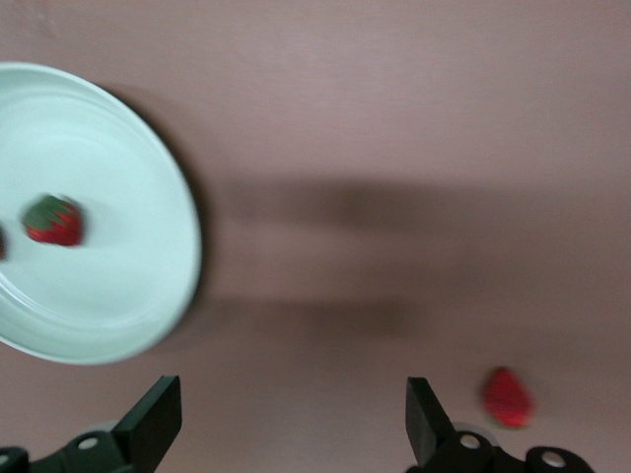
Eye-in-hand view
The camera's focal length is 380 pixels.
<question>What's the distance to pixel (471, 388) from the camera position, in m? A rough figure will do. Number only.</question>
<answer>0.28</answer>
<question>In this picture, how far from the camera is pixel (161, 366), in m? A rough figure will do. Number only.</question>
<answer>0.30</answer>
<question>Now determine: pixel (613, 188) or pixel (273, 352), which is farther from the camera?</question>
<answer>pixel (273, 352)</answer>
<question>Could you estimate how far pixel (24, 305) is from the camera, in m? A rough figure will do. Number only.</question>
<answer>0.28</answer>
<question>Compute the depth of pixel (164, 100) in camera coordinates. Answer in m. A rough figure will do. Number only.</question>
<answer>0.24</answer>
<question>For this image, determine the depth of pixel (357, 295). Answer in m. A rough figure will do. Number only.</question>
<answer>0.27</answer>
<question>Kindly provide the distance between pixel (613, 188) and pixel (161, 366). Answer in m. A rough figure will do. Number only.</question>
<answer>0.34</answer>
